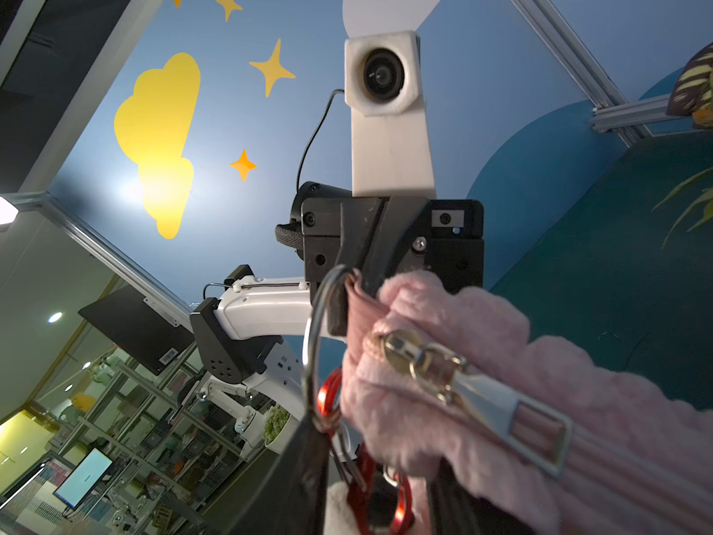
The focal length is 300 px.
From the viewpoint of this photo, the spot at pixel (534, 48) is 0.602 m away.
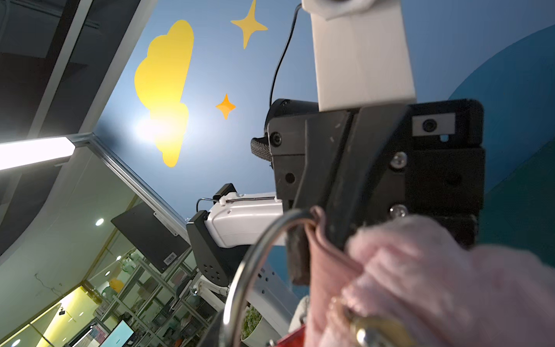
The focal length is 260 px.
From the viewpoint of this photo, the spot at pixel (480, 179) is 0.128 m away.
